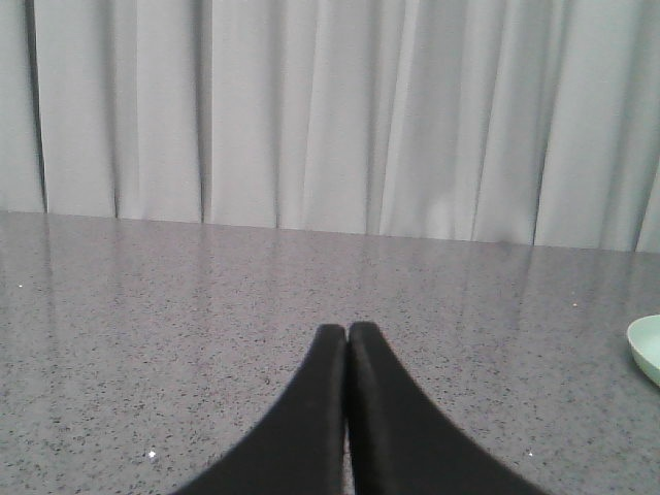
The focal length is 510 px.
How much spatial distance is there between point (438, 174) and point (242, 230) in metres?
0.303

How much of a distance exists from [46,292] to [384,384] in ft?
1.627

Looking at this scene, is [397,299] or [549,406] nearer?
[549,406]

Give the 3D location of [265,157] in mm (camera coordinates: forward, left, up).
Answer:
(754, 77, 102)

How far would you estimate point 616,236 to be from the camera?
770 mm

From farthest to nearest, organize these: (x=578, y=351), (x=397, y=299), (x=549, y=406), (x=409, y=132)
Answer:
(x=409, y=132)
(x=397, y=299)
(x=578, y=351)
(x=549, y=406)

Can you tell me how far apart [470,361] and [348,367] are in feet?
1.149

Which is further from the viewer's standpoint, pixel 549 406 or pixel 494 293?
pixel 494 293

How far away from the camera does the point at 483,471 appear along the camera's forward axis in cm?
6.4

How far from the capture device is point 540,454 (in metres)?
0.307

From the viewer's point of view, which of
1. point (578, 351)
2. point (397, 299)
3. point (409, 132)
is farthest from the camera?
point (409, 132)

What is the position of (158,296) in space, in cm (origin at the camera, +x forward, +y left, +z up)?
(50.2, 15.6, -7.0)

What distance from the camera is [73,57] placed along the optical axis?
0.725 m

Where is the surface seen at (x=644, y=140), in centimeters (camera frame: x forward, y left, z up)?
(73.8, -47.1, 12.3)

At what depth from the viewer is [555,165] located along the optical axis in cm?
73.9

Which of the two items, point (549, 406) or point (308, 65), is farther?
point (308, 65)

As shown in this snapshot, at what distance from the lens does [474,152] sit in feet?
2.458

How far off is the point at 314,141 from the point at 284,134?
53 mm

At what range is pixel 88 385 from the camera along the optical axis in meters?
0.352

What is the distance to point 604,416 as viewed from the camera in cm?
34.9

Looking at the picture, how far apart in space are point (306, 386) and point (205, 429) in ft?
0.836

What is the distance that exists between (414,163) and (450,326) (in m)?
0.330

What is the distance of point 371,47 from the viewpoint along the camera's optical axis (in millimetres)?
714
